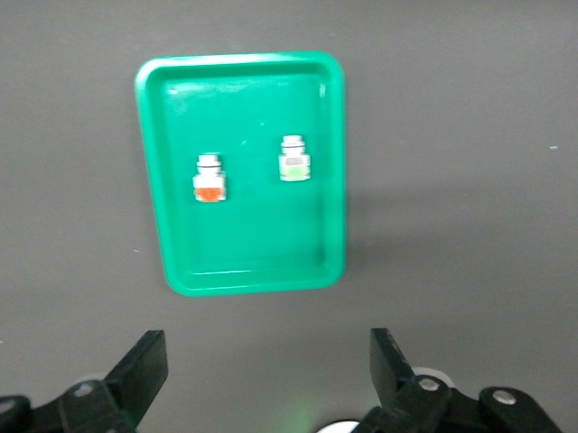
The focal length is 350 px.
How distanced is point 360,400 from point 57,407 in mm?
632

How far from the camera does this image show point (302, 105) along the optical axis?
482 millimetres

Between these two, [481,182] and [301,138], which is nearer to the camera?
[301,138]

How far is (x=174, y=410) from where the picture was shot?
61.7cm

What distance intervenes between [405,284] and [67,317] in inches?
21.53

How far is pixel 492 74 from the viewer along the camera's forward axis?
0.487m

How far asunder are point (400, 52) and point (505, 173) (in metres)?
0.244

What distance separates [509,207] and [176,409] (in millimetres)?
658

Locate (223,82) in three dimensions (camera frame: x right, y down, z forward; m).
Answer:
(-0.092, -0.185, 0.468)

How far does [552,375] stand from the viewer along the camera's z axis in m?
0.646

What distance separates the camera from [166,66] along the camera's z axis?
440mm

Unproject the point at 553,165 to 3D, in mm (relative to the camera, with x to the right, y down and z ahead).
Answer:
(399, -84, 530)

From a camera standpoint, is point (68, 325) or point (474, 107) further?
point (68, 325)

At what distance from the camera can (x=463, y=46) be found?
18.67 inches

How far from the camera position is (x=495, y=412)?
9.2cm

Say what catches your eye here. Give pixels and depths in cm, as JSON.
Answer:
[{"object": "white bottle", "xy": [295, 164], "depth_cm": 47.7}, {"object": "tray", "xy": [245, 275], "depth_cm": 54.1}]

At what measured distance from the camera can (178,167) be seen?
49.5 centimetres

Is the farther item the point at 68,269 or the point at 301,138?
the point at 68,269
